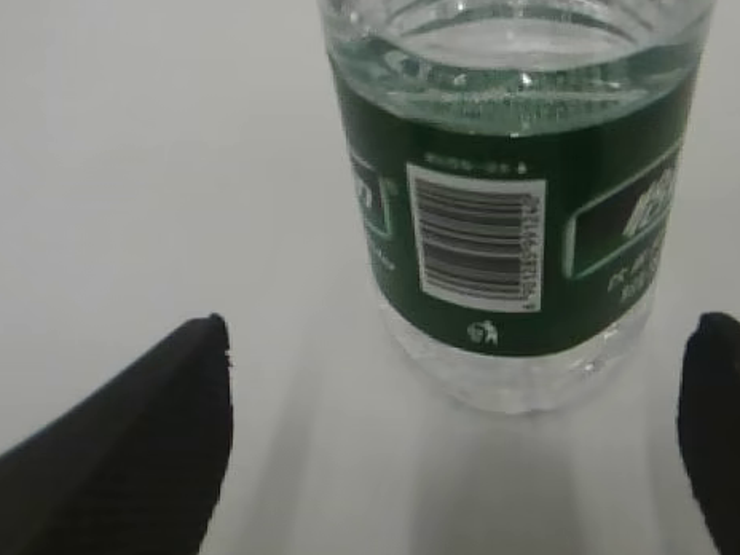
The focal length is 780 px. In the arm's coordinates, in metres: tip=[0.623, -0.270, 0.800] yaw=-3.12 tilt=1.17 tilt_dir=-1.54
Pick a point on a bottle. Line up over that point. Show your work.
Bottle: at (520, 142)
Going straight down, the gripper lands at: (452, 457)
Gap right in the picture ≈ 0.010 m
Gap up in the picture ≈ 0.014 m
Picture right, in the arm's axes = (cos(yaw), sin(yaw)) = (cos(-3.12), sin(-3.12)) = (-1.000, -0.022)
Picture up, in the arm's axes = (-sin(yaw), cos(yaw)) = (0.022, -1.000)
Move = gap right * picture right + gap up * picture up = 0.010 * (-1.000, -0.022) + 0.014 * (0.022, -1.000) = (-0.010, -0.014) m
Goal = tip + move = (0.623, -0.270) + (-0.010, -0.014) = (0.613, -0.284) m
Distance to move = sqrt((-0.010)^2 + (-0.014)^2) = 0.017 m
Already lined up (within 0.02 m)? 0.017 < 0.02, so yes
